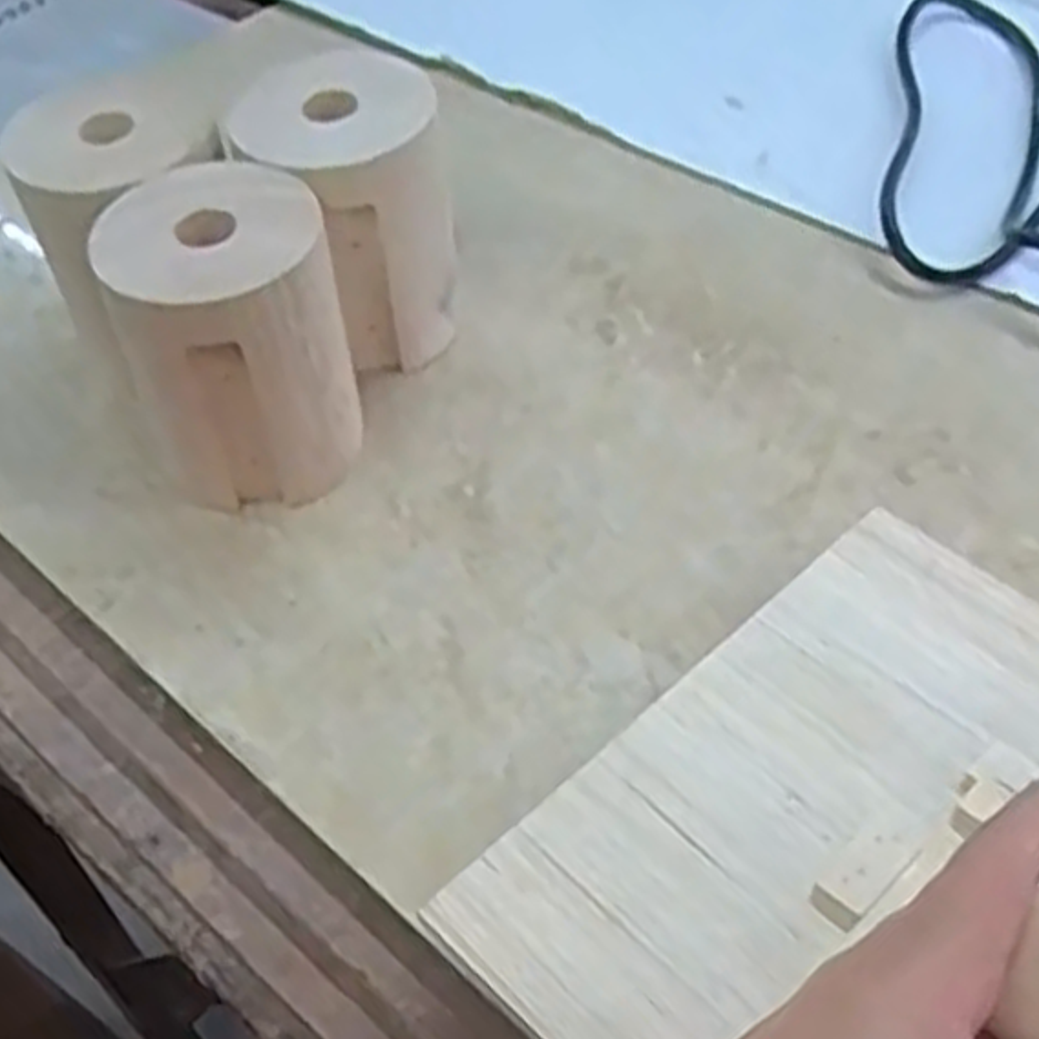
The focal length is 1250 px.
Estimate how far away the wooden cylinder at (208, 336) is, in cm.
46.3
